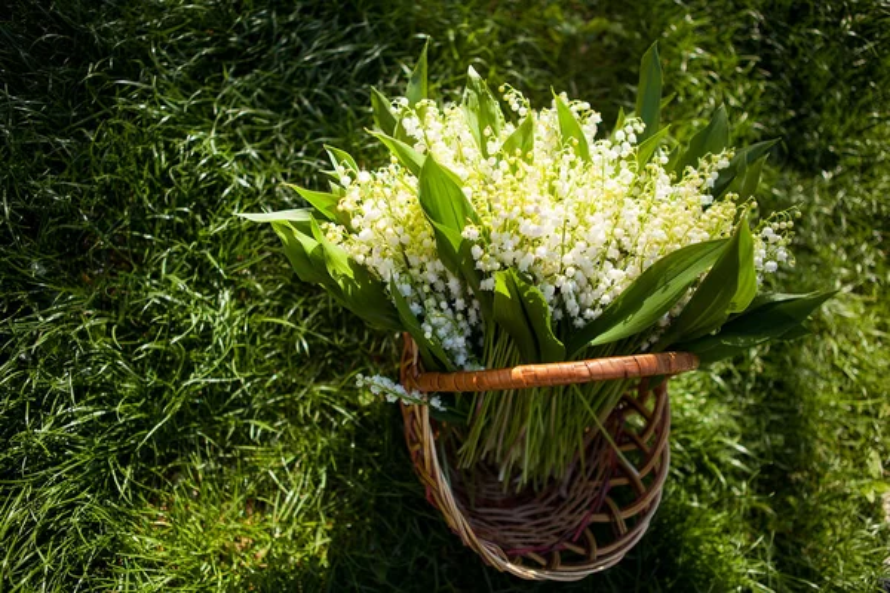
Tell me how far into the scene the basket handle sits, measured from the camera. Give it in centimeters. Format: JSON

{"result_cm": 74.7}

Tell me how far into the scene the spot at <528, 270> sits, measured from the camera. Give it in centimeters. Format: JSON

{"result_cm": 75.2}

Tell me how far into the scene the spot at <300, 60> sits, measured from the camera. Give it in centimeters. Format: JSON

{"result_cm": 99.6}

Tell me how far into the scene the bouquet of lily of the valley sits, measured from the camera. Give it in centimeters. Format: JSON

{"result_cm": 72.7}

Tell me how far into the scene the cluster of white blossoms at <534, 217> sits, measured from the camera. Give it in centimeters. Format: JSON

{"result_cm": 72.1}

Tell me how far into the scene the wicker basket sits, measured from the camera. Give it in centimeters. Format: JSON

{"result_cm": 91.2}

